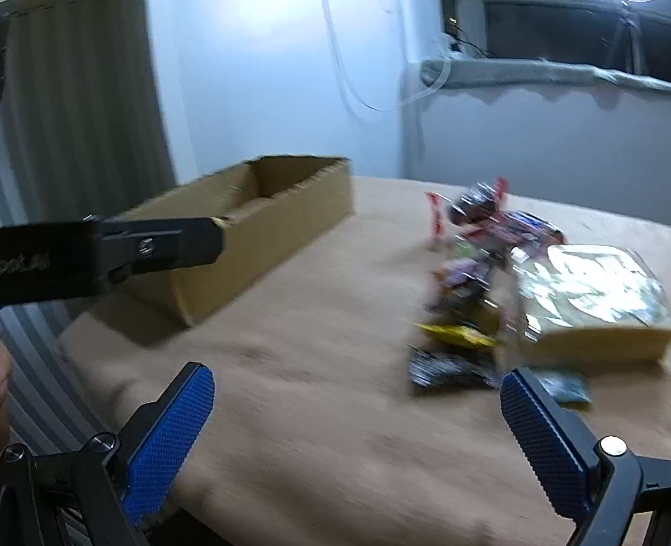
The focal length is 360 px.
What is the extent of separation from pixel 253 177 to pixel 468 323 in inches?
15.12

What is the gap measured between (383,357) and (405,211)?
0.24 meters

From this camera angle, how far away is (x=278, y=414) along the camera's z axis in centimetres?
18.7

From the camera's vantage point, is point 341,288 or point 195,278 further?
point 341,288

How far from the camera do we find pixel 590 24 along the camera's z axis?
0.93m

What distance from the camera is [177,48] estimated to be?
0.34m

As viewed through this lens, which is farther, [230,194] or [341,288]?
[230,194]

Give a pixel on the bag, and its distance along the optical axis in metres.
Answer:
(591, 296), 0.176 metres

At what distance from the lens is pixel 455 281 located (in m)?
0.23

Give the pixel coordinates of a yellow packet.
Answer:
(457, 335)

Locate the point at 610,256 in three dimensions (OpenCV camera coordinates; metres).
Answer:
(0.189, -0.011, 0.196)

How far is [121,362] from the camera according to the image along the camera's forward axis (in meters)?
0.23

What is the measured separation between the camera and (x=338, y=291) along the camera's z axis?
0.28 meters

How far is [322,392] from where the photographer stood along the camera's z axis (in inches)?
7.73

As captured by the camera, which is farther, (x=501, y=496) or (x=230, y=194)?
(x=230, y=194)

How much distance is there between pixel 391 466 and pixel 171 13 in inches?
19.30

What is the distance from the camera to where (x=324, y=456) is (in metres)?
0.16

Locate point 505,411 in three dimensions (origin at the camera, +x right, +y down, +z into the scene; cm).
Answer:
(5.5, 4.6, 10.3)

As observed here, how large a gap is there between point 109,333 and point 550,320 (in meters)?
0.33
